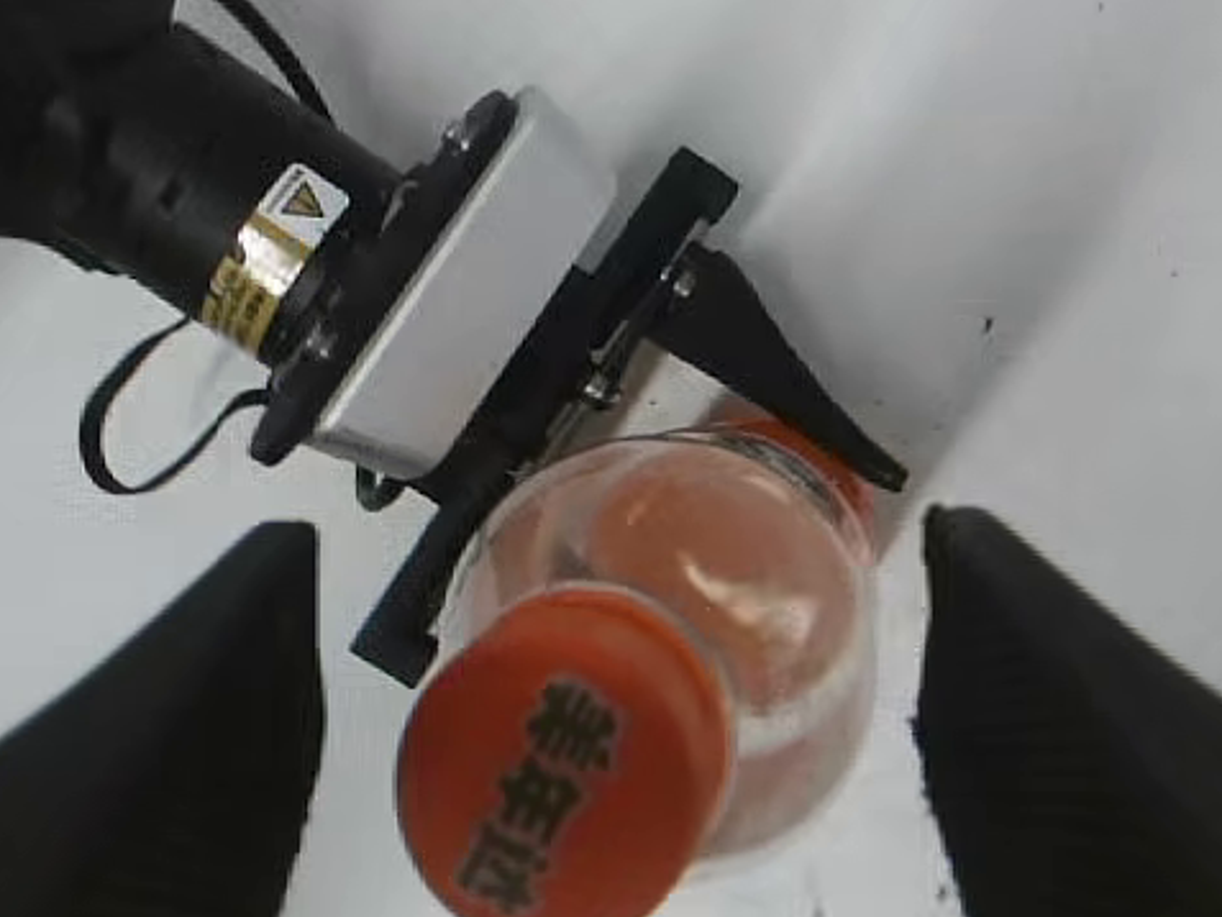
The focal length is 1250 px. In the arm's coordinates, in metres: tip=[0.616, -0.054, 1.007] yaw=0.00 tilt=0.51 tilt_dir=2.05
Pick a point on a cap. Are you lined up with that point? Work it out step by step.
Cap: pixel (562, 800)
Going straight down, the gripper lands at: (621, 618)
Gap right in the picture ≈ -0.003 m
Gap up in the picture ≈ -0.014 m
Picture right, in the arm's axes = (cos(yaw), sin(yaw)) = (cos(0.00), sin(0.00)) = (1.000, 0.000)
Picture up, in the arm's axes = (-sin(yaw), cos(yaw)) = (0.000, 1.000)
Move = gap right × picture right + gap up × picture up = -0.003 × (1.000, 0.000) + (-0.014) × (0.000, 1.000) = (-0.003, -0.014) m
Goal = tip + move = (0.616, -0.054) + (-0.003, -0.014) = (0.613, -0.068) m
Length of the move = √((-0.003)² + (-0.014)²) = 0.014 m
Lined up (within 0.02 m)? 0.014 < 0.02, so yes
